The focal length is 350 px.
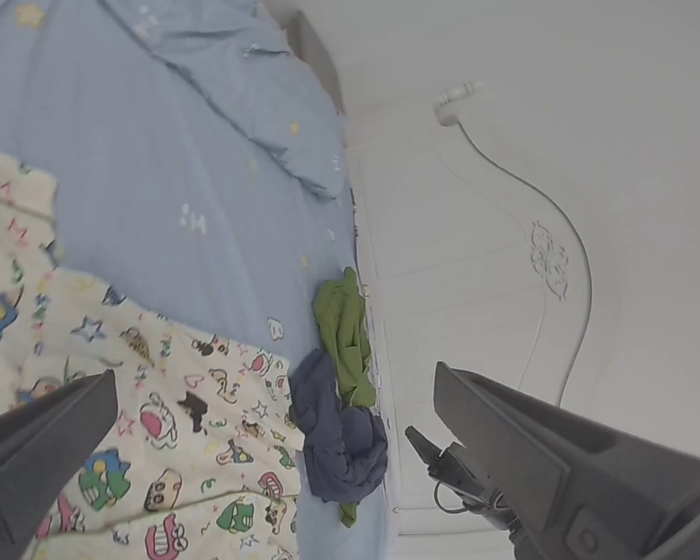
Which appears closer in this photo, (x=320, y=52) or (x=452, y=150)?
(x=452, y=150)

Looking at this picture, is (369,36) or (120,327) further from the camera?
(369,36)

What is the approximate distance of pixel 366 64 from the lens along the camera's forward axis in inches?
58.71

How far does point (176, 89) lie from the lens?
0.400 meters

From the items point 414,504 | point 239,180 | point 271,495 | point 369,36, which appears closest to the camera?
point 271,495

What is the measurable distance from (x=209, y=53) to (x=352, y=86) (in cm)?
121.7

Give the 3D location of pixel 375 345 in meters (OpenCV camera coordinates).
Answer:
(0.076, 0.193, 1.067)

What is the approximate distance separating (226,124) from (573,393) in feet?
3.308

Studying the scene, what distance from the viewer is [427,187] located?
114.4cm

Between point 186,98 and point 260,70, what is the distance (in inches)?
7.83

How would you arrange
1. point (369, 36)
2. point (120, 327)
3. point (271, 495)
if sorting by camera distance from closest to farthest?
point (120, 327)
point (271, 495)
point (369, 36)

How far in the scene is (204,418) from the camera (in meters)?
0.362

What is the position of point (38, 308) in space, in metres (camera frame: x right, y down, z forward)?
(-0.216, 0.032, 0.192)

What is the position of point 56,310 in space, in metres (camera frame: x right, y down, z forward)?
(-0.211, 0.034, 0.205)

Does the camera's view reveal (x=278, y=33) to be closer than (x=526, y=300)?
Yes

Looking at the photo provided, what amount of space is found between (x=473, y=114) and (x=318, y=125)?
69.2 cm

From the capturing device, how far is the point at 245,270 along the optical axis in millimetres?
506

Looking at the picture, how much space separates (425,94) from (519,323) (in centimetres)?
93.2

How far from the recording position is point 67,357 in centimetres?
21.7

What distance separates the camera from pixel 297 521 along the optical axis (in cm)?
51.4

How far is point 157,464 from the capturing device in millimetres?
290

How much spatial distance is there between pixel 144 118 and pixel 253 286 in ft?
0.944

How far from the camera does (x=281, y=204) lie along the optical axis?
0.672 meters
